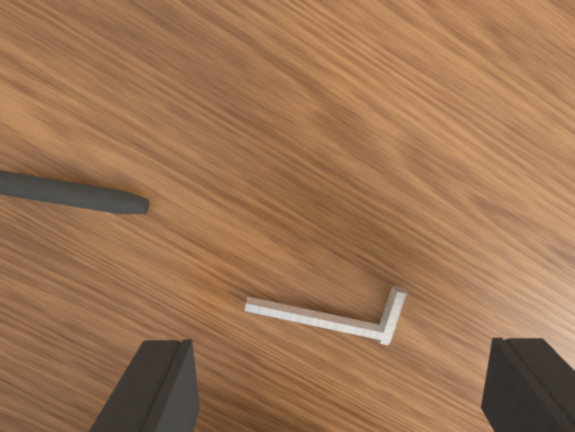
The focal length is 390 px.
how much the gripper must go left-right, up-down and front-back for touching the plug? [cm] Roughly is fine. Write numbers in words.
Seven centimetres to the left, four centimetres up and one centimetre forward.

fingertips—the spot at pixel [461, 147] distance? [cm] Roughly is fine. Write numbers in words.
Seven centimetres.

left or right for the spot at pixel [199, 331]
Left.

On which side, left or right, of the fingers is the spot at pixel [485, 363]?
Right.

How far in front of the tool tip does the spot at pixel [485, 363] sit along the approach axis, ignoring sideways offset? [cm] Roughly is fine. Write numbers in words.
Two centimetres.

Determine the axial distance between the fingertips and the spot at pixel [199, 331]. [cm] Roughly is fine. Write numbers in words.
Two centimetres.

